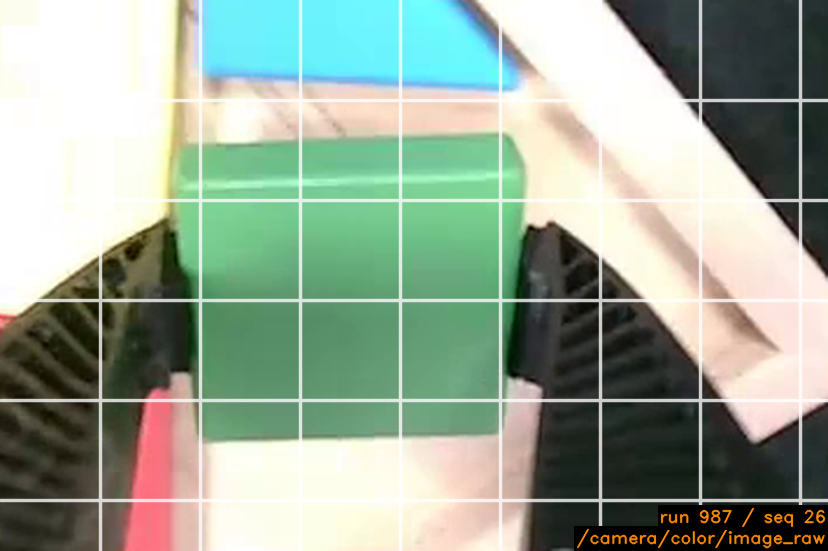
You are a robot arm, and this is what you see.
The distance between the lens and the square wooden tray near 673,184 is 128 mm.
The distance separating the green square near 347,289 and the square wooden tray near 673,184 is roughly 43 mm.
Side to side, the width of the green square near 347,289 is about 36 mm.
